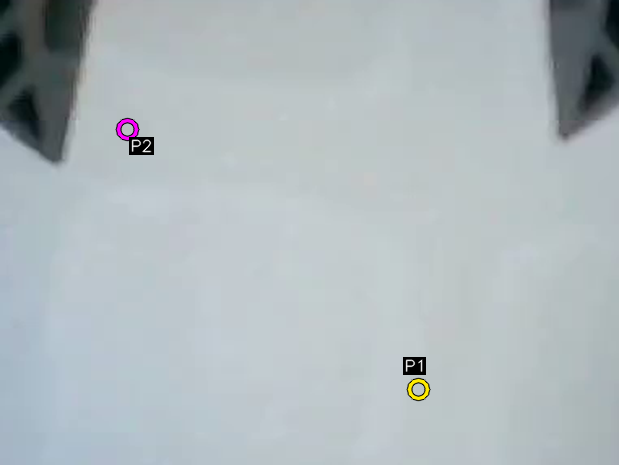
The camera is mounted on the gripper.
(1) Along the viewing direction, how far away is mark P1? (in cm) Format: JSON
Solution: {"answer_cm": 21.8}
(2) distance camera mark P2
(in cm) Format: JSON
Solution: {"answer_cm": 22.0}
